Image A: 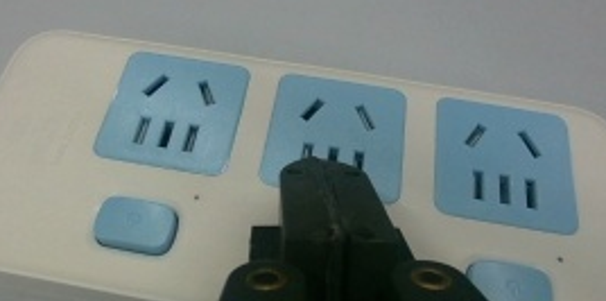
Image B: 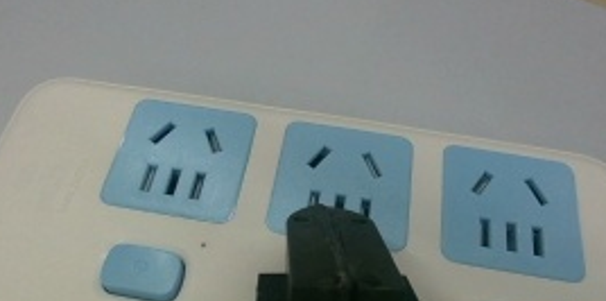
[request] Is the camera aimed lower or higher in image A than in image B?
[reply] lower
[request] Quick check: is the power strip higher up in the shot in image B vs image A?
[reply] no
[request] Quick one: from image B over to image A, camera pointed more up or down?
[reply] down
